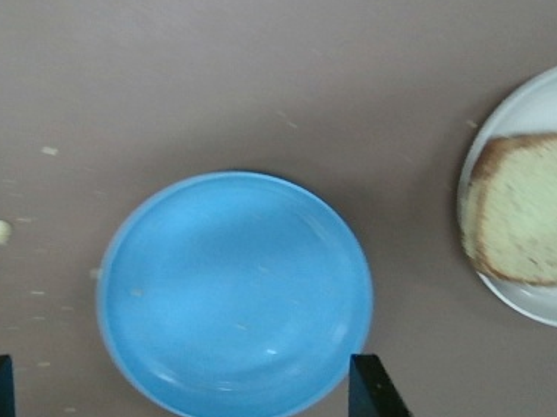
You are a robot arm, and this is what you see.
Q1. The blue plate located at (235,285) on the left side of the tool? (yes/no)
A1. No

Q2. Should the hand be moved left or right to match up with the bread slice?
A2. right

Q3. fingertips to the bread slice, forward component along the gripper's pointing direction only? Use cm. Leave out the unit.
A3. 23.4

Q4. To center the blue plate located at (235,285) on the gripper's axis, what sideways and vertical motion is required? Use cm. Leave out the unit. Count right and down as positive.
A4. 2.2, 6.3

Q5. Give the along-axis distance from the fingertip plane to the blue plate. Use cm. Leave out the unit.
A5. 26.4

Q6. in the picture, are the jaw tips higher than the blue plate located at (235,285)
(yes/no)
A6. No

